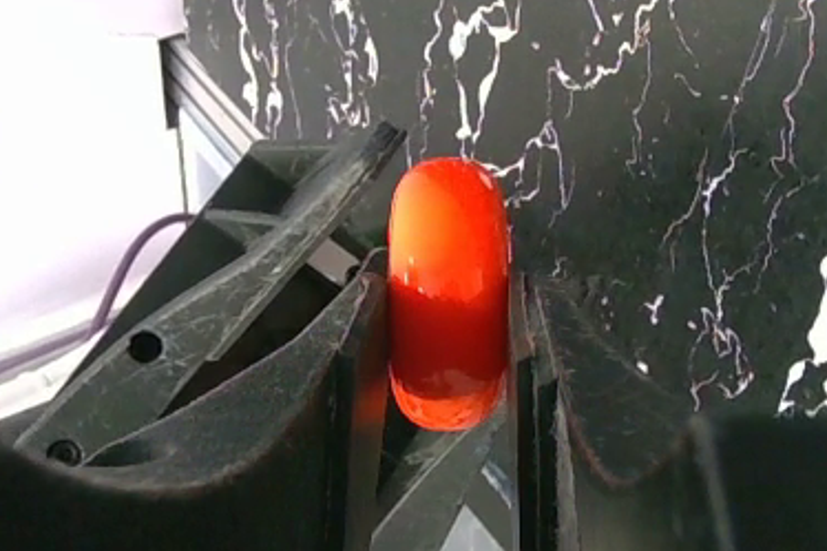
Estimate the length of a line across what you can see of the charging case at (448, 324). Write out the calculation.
Physical size ≈ 4.7 cm
Edge pixels: (448, 158), (448, 430)
Size in pixels = 430 - 158 = 272 px
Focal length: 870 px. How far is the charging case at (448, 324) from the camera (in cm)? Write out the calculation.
Distance from the camera = focal length * physical size / size in pixels = 870 * 4.7 / 272 = 15.0 cm
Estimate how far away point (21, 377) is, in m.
0.766
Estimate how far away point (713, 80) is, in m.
0.313
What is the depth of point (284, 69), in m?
0.598
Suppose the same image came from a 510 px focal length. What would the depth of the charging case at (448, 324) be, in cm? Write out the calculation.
Distance from the camera = focal length * physical size / size in pixels = 510 * 4.7 / 272 = 8.8 cm
